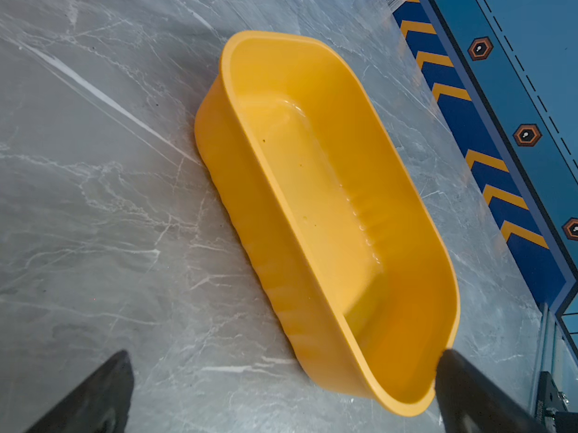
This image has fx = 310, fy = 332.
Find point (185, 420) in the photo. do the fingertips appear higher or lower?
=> Higher.
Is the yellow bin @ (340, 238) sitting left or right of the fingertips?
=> Right.
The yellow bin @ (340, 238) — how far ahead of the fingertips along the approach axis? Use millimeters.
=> 180 millimeters.
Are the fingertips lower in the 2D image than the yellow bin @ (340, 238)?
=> Yes.
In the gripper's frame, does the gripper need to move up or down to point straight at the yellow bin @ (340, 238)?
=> Down.
